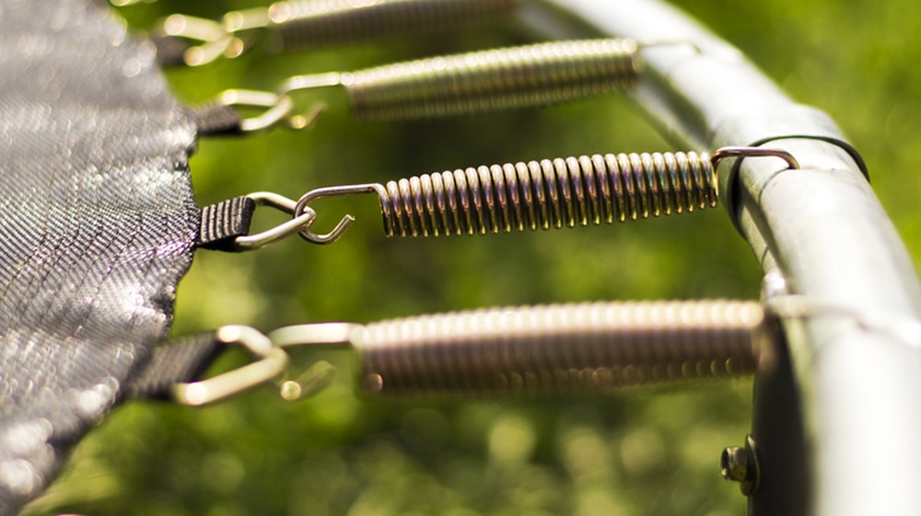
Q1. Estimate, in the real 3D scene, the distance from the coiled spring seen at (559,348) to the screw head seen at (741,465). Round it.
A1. about 7 centimetres

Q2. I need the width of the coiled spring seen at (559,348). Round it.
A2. about 2 centimetres

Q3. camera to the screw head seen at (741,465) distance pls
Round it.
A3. about 39 centimetres

